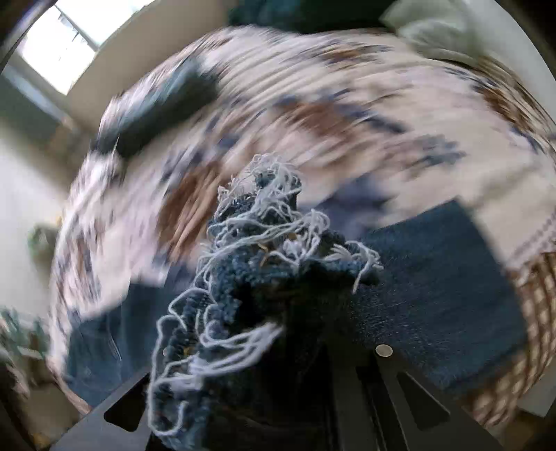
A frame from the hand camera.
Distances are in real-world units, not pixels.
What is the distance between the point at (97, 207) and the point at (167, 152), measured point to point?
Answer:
About 0.261 m.
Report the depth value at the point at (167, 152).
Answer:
About 0.354 m.
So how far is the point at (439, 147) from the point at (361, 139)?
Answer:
About 0.106 m.
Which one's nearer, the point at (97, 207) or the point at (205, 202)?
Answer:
The point at (205, 202).
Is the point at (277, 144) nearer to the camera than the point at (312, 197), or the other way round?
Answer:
The point at (312, 197).
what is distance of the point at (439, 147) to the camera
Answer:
About 0.194 m.
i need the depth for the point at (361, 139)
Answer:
About 0.230 m.
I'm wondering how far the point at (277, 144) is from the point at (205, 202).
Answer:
About 0.121 m.
